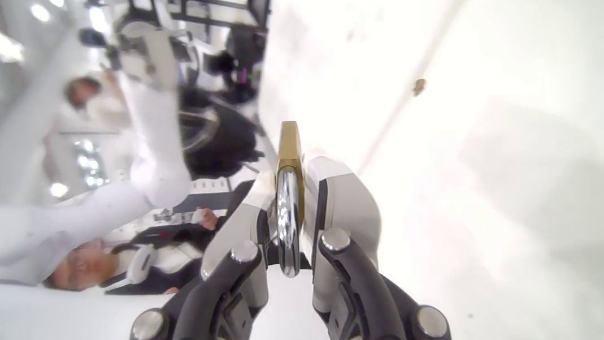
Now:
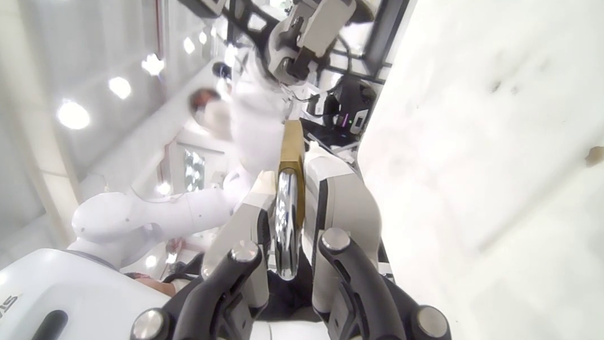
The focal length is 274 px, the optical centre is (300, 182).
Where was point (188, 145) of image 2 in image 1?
[73, 133]
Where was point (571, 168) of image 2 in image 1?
[405, 99]
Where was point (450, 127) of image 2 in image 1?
[325, 76]
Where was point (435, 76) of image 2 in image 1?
[308, 28]
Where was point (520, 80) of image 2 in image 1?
[367, 28]
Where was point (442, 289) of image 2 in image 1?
hidden
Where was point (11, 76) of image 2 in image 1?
out of view
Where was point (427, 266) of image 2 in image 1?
hidden
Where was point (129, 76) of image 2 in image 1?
out of view
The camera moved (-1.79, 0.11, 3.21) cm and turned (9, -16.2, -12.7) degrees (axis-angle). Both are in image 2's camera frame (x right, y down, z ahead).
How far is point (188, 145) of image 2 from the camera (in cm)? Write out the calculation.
In image 1: (73, 133)
Lens distortion: too large to triangulate
Estimated depth ≈ 564.9 cm
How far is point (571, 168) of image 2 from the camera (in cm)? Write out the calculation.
In image 1: (405, 99)
Lens distortion: too large to triangulate
Estimated depth ≈ 16.8 cm
